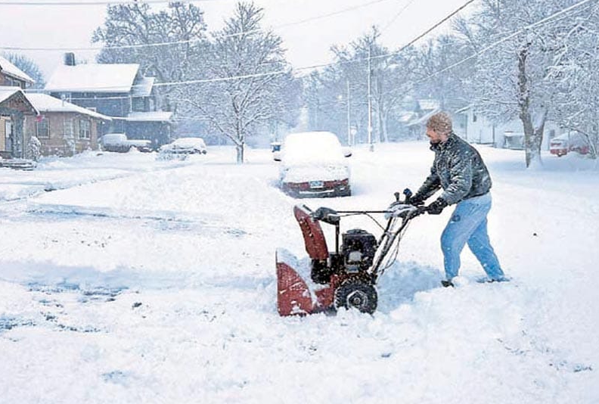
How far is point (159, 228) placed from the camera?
9.34 metres

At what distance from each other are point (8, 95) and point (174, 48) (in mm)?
35623

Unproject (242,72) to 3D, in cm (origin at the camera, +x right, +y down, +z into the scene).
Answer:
(-328, -745, 3363)

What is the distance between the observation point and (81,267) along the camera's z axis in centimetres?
655

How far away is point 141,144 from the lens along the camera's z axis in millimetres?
50378

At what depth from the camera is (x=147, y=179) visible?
54.3 ft

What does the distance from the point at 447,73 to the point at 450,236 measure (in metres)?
71.8

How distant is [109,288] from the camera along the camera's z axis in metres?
5.74

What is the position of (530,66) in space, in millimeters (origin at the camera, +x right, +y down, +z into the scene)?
(9139, -5339, 23160)

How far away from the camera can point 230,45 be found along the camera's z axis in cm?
3429

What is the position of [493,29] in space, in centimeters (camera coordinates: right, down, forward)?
(842, -747, 2543)

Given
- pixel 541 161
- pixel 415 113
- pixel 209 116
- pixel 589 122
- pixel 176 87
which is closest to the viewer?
pixel 589 122

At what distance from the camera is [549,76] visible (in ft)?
67.8

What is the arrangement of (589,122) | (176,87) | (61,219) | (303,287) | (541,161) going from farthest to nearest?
(176,87), (541,161), (589,122), (61,219), (303,287)

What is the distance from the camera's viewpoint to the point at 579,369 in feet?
11.5

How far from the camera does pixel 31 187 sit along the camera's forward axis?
16610 millimetres

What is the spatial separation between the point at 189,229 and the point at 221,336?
5.31m

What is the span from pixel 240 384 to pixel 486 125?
52.0m

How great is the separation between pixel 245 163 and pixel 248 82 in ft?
18.9

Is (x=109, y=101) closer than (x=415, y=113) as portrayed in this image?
Yes

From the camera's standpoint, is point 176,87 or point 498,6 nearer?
point 498,6

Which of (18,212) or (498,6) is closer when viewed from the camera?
(18,212)

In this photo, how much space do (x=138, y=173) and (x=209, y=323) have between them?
62.3 ft
